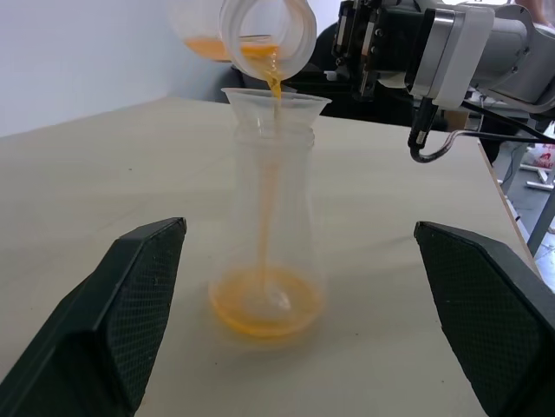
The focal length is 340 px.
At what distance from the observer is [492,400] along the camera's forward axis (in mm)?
67

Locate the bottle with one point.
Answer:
(266, 226)

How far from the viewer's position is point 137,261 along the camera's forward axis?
0.069 meters

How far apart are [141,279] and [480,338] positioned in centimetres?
7.2

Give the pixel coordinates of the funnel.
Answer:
(275, 102)

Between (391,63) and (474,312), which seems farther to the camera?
(391,63)

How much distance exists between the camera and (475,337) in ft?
0.236

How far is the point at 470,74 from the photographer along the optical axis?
195 millimetres

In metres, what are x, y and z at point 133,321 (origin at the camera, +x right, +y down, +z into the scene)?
(-0.028, 0.022, 0.066)

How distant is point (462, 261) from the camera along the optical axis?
78 mm

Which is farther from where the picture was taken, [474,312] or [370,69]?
[370,69]

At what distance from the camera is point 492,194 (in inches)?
19.17

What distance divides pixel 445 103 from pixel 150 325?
8.28 inches

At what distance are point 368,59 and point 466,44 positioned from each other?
0.177 feet

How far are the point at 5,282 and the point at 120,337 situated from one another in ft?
0.960

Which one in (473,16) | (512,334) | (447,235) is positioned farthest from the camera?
(473,16)

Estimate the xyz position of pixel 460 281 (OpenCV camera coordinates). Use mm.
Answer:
(43, 17, 79)

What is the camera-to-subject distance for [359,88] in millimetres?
223

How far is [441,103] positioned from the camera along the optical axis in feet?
0.694
